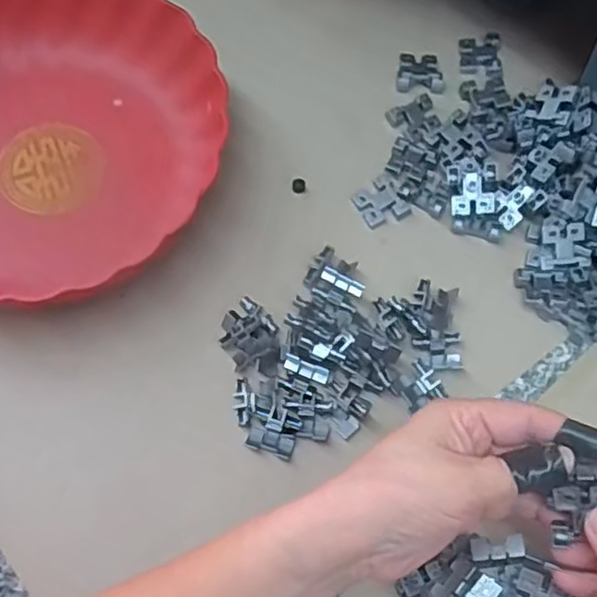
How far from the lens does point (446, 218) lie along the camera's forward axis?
0.46m

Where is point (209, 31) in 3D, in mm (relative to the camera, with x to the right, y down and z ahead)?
(-62, -180, 530)

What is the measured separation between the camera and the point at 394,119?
1.632 feet

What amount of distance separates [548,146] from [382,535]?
304 mm

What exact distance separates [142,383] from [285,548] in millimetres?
174

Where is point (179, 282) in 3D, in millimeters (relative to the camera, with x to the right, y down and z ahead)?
(-74, -5, 433)

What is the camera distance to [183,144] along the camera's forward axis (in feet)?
1.58

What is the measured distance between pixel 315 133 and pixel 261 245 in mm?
94

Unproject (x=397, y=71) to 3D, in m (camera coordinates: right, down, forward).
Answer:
(0.072, -0.154, 0.521)

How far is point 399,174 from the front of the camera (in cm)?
47.3

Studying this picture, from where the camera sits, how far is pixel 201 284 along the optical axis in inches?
17.00

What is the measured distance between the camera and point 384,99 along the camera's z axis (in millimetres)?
507

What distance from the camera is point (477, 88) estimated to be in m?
0.51

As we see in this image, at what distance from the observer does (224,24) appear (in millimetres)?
538

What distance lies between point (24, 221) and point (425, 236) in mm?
265

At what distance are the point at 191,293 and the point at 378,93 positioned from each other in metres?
0.20

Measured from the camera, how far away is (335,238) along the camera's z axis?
0.45 meters
